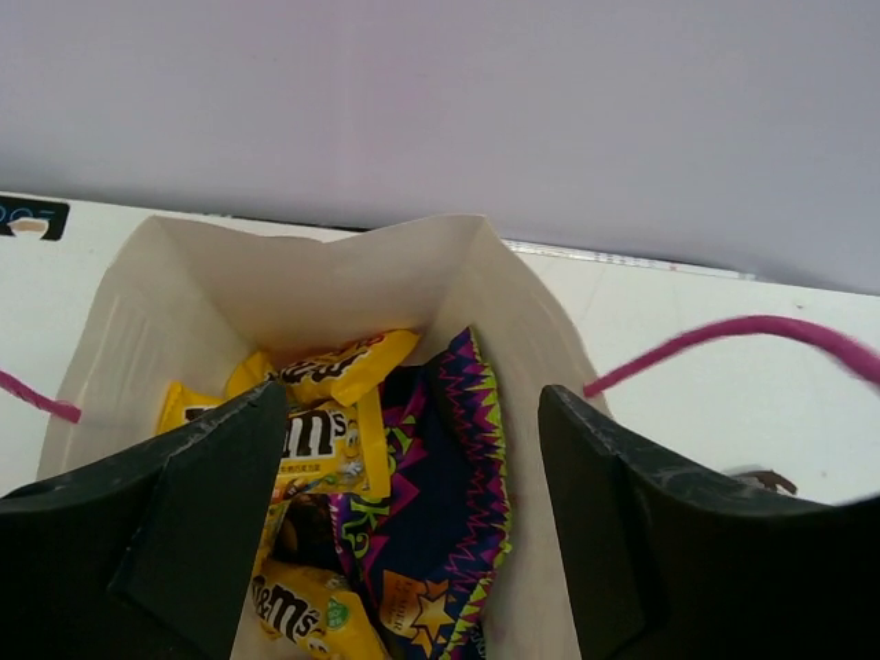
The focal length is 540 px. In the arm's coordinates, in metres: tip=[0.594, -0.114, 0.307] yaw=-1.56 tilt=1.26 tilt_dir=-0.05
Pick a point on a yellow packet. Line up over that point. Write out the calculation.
Yellow packet: pixel (307, 605)
Going straight down, the gripper lands at: (367, 466)
Offset right in the picture ≈ -0.027 m
Offset up in the picture ≈ -0.072 m
Picture right, in the arm's axes = (cos(yaw), sin(yaw)) = (cos(-1.56), sin(-1.56)) = (0.011, -1.000)
Picture up, in the arm's axes = (-sin(yaw), cos(yaw)) = (1.000, 0.011)
Move = offset right · picture right + offset up · picture up = -0.027 · (0.011, -1.000) + (-0.072) · (1.000, 0.011) = (-0.072, 0.026) m
New position = tip + move = (0.594, -0.114) + (-0.072, 0.026) = (0.522, -0.088) m
Length of the move = √((-0.072)² + 0.026²) = 0.077 m
Lined up to begin with (within 0.02 m)? 0.077 ≥ 0.02, so no
